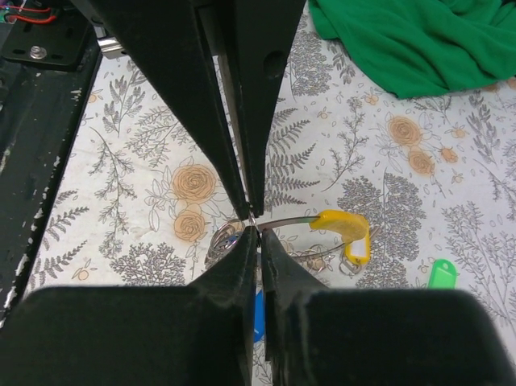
(1) How much more must the gripper move forward for its fingers to be level with the crumpled green cloth at x=419, y=40? Tell me briefly.
Solution: About 28.7 cm.
(2) how far sideways is the crumpled green cloth at x=419, y=40 from the tool tip
Answer in a sentence.
Solution: I'd say 18.2 cm to the right.
